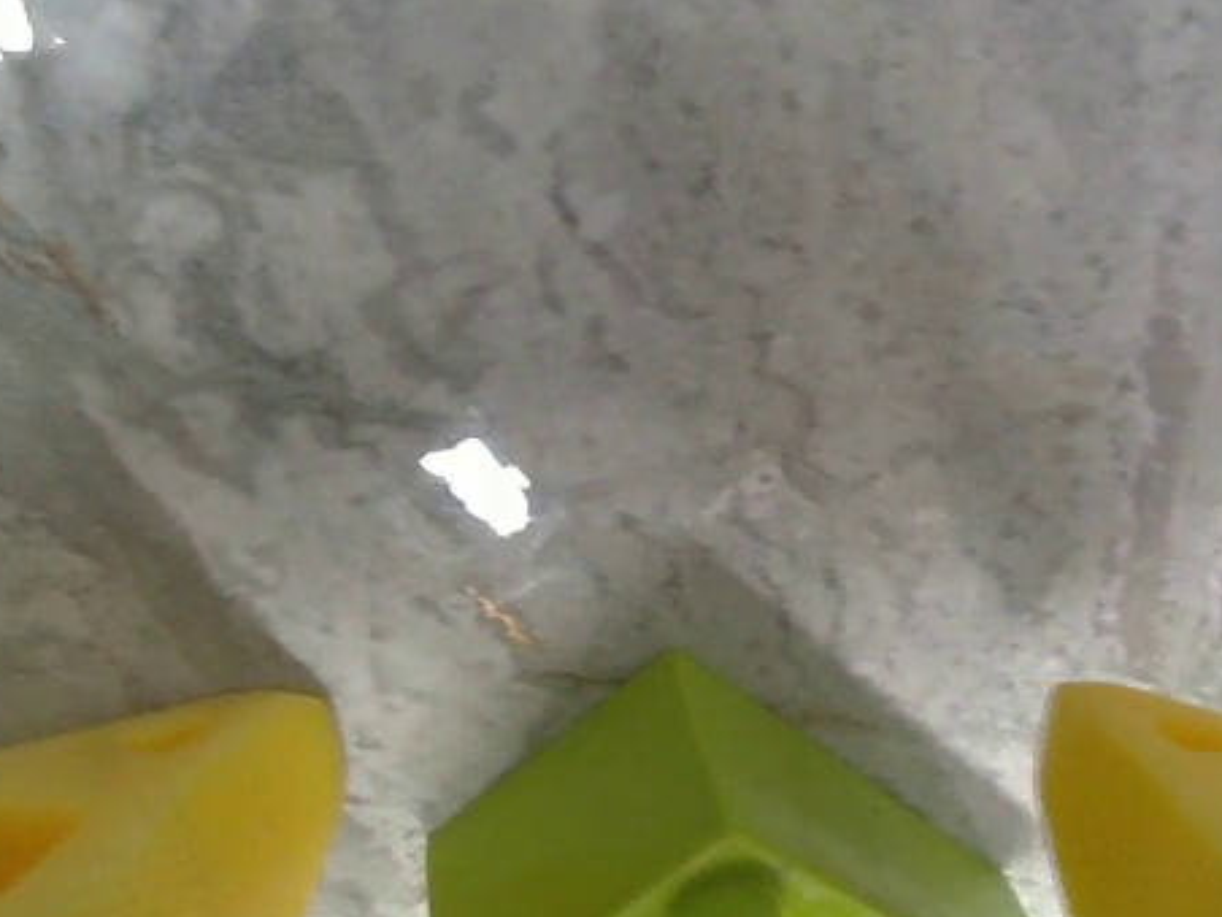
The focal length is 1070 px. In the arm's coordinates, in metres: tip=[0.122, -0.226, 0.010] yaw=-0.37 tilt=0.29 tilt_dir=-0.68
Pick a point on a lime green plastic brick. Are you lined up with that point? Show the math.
Lime green plastic brick: pixel (679, 842)
Where the gripper would land: (679, 742)
Offset right in the picture: about -0.003 m
Offset up in the picture: about 0.004 m
Picture right, in the arm's axes = (cos(yaw), sin(yaw)) = (cos(-0.37), sin(-0.37)) = (0.932, -0.362)
Picture up, in the arm's axes = (-sin(yaw), cos(yaw)) = (0.362, 0.932)
Move = offset right * picture right + offset up * picture up = -0.003 * (0.932, -0.362) + 0.004 * (0.362, 0.932) = (-0.001, 0.005) m
New position = tip + move = (0.122, -0.226) + (-0.001, 0.005) = (0.121, -0.221) m
Distance to move = sqrt((-0.001)^2 + 0.005^2) = 0.005 m
Lined up (within 0.02 m)? 0.005 < 0.02, so yes
